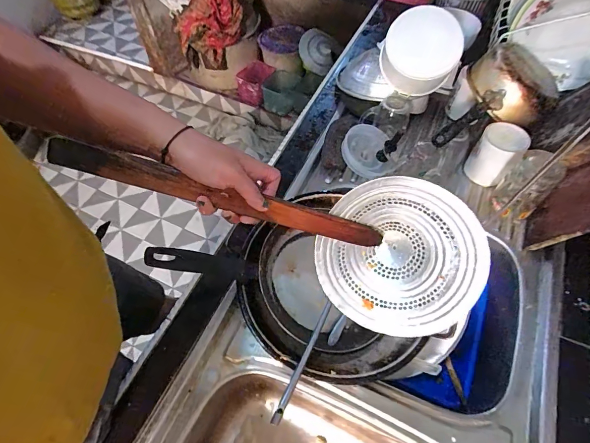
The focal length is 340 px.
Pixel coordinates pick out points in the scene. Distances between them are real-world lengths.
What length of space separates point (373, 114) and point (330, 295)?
0.453m

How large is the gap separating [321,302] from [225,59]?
1829 millimetres

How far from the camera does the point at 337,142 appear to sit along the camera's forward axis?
0.716 meters

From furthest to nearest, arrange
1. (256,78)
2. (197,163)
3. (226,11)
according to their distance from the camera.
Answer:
1. (256,78)
2. (226,11)
3. (197,163)

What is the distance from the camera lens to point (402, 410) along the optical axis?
476 millimetres

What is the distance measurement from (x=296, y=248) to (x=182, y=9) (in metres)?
1.766

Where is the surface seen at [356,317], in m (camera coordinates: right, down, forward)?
(0.083, 0.130, 0.460)

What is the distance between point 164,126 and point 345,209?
0.762ft

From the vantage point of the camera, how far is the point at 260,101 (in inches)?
74.39

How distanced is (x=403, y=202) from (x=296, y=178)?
0.331 meters

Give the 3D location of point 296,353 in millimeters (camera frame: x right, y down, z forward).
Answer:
(3, 196, 501)

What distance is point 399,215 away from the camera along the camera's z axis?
0.432 metres

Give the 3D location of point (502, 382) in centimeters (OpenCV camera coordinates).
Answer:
(33.7, 26.0, 54.8)

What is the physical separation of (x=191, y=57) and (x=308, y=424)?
75.97 inches

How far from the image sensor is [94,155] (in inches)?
12.85

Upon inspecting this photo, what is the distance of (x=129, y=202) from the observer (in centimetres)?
160.8

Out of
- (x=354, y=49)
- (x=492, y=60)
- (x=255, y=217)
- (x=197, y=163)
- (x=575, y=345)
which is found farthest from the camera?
(x=354, y=49)

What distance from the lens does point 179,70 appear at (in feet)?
6.632

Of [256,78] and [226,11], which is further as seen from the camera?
[256,78]

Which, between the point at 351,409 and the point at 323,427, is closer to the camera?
the point at 351,409

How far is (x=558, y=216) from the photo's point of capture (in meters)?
0.575

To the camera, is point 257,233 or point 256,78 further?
point 256,78

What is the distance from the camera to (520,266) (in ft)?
1.927
